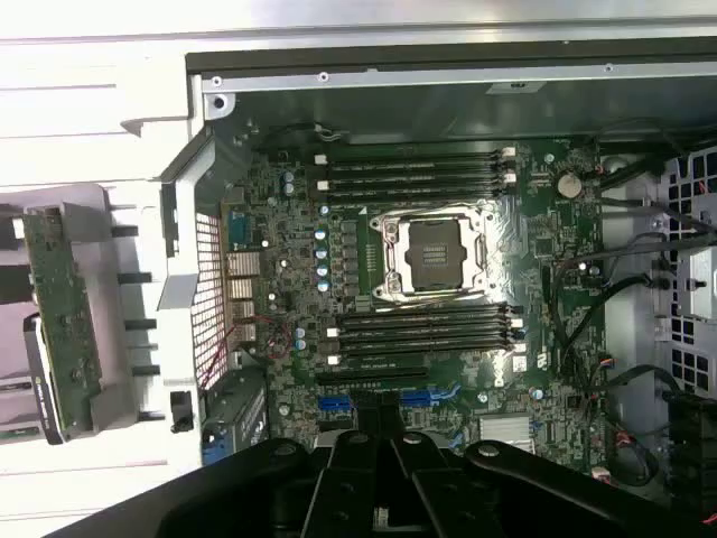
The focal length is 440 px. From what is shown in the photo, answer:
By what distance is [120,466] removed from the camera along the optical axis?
0.376 m

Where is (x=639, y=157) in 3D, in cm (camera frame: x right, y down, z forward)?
(24.2, -10.0, 37.6)

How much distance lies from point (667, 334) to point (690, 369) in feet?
0.109

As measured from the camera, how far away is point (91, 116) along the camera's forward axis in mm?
367

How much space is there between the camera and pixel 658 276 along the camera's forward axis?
14.68 inches

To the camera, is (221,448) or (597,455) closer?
(221,448)

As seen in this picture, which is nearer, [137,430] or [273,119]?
[273,119]

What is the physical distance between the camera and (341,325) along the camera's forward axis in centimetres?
35.6

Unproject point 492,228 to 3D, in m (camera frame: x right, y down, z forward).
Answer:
(0.111, -0.038, 0.362)

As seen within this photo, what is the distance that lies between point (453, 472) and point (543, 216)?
31.8 cm

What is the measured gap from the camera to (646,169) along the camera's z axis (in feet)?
1.226

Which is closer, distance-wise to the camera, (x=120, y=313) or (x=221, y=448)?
(x=221, y=448)

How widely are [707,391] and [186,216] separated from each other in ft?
1.266

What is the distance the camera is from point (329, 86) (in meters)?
0.209

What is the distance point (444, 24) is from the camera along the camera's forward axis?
14.37 inches

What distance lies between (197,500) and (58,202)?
0.368 meters

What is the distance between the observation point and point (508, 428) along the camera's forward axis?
1.182 feet

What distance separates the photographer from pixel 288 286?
35.9cm

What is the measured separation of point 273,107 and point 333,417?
9.69 inches

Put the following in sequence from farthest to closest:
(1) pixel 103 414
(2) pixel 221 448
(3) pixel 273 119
(1) pixel 103 414, (3) pixel 273 119, (2) pixel 221 448

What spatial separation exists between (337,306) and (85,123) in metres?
0.262

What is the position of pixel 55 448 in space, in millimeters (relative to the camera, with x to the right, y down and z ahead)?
(-258, 149, 372)

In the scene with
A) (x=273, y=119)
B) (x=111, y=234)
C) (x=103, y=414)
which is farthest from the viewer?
(x=111, y=234)
